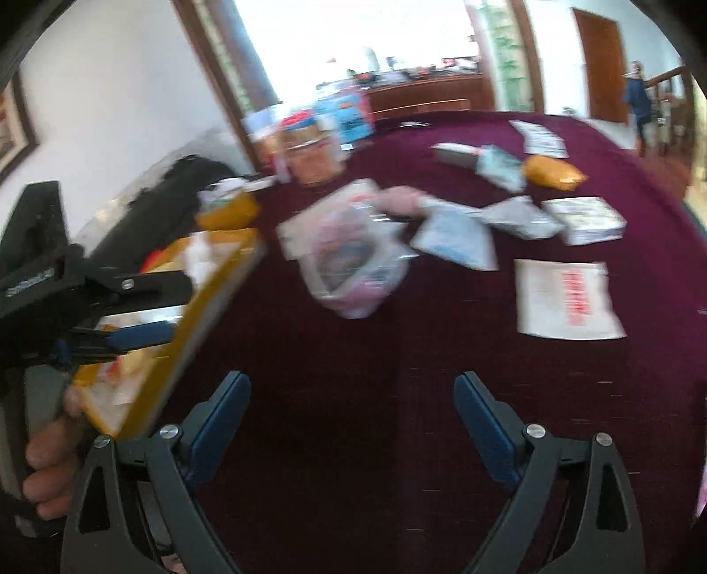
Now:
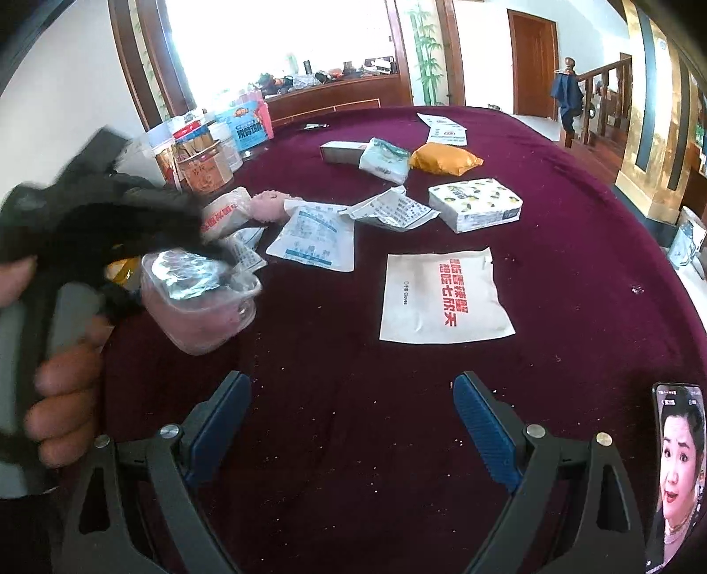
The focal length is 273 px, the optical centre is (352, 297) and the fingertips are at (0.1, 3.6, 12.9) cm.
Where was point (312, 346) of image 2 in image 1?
[468, 334]
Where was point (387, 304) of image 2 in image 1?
[525, 303]
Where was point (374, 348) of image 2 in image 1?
[519, 339]
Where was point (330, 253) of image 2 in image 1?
[472, 253]
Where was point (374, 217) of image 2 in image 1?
[509, 225]
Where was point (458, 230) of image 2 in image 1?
[575, 243]
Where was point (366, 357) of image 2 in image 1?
[513, 346]
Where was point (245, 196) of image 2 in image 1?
[372, 189]
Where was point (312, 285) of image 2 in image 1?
[459, 280]
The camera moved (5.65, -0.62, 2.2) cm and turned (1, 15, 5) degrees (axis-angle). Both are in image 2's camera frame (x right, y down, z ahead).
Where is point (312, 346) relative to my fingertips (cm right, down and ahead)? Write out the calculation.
Match in image 1: (468, 334)
Lens distortion: too large to triangulate
Depth by eye ≈ 16.3 cm
Right of the camera = (x − centre x) × depth ÷ focal length = (312 − 352) × 16.3 ÷ 273 = -2.4 cm
Down from the camera = (y − centre y) × depth ÷ focal length = (346 − 297) × 16.3 ÷ 273 = 2.9 cm
From the fingertips = (right, down, depth) − fingertips = (-2.4, 2.9, 16.3) − (0.1, 3.6, 12.9) = (-2.5, -0.7, 3.4) cm
Between the fingers? no
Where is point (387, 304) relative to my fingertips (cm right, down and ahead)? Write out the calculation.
Match in image 1: (525, 303)
Lens distortion: too large to triangulate
Depth by eye ≈ 17.3 cm
Right of the camera = (x − centre x) × depth ÷ focal length = (387 − 352) × 17.3 ÷ 273 = 2.2 cm
Down from the camera = (y − centre y) × depth ÷ focal length = (304 − 297) × 17.3 ÷ 273 = 0.4 cm
From the fingertips = (right, down, depth) − fingertips = (2.2, 0.4, 17.3) − (0.1, 3.6, 12.9) = (2.1, -3.2, 4.4) cm
Between the fingers? no
